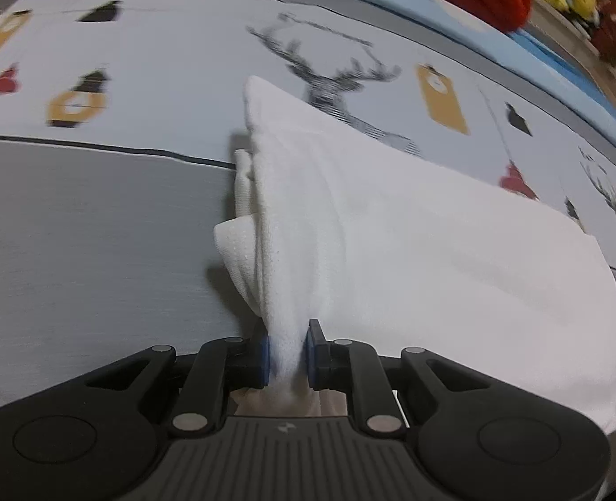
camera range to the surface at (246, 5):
35 cm
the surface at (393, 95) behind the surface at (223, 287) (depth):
13 cm
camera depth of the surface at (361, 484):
5 cm
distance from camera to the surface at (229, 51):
30 cm
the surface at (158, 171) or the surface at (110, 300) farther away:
the surface at (158, 171)
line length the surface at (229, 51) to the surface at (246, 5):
13 cm
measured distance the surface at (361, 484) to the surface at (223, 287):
17 cm
